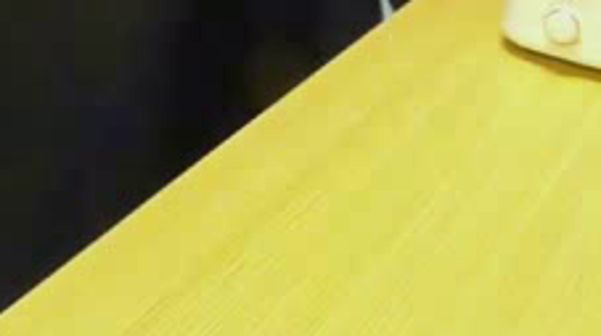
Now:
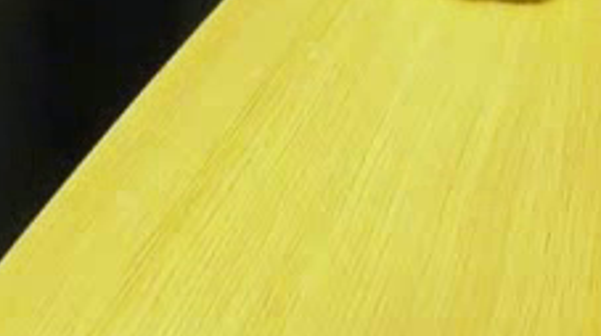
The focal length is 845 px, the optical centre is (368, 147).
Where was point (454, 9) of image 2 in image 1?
[544, 81]
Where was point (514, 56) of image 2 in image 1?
[591, 127]
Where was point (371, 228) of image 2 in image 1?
[422, 252]
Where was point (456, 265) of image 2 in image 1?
[489, 291]
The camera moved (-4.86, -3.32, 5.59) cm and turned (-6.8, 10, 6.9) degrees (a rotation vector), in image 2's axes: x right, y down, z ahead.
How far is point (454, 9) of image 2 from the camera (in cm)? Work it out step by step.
Match in image 1: (544, 81)
Lens distortion: too large to triangulate
Estimated depth ~ 59.6 cm
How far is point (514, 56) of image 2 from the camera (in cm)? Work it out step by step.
Match in image 1: (591, 127)
Lens distortion: too large to triangulate
Estimated depth ~ 55.1 cm
